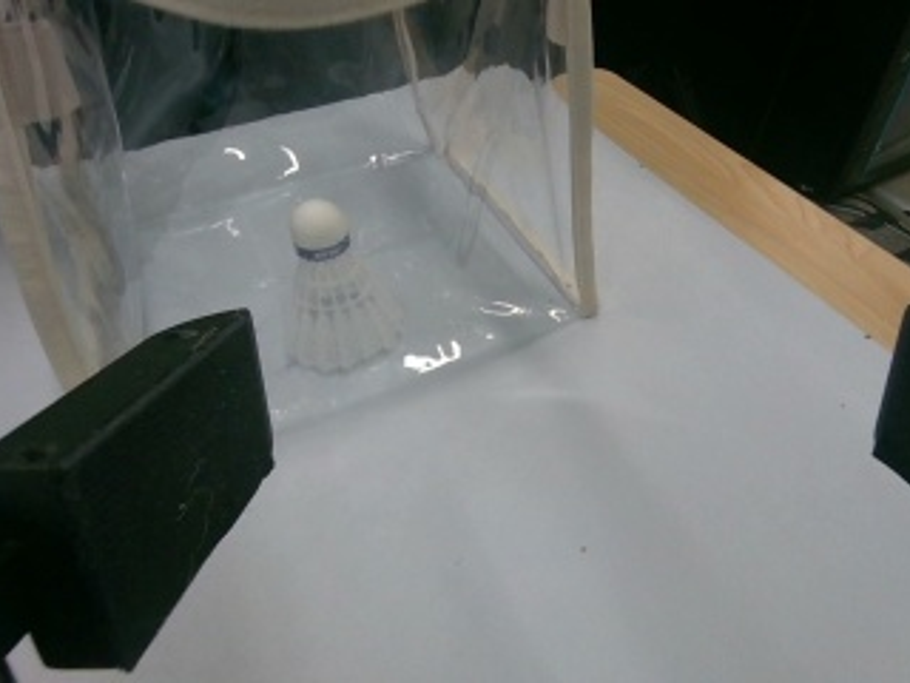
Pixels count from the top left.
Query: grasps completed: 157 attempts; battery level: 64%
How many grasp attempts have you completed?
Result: 157 attempts
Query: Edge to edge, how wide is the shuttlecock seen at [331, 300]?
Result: approx. 0.053m
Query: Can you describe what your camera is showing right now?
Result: A white shuttlecock with a dark blue band sits inside a clear plastic bag or container with cream-coloured edging. It rests on a pale tabletop with a light wooden edge, and the background beyond is dark. Two black gripper fingers show at the left and right sides of the view.
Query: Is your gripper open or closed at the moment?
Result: My gripper is open, with its fingers wide apart.
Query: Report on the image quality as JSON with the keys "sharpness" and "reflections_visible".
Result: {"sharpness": "slightly soft", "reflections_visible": true}
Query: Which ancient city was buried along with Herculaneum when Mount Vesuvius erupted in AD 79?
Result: Pompeii was buried in that eruption.
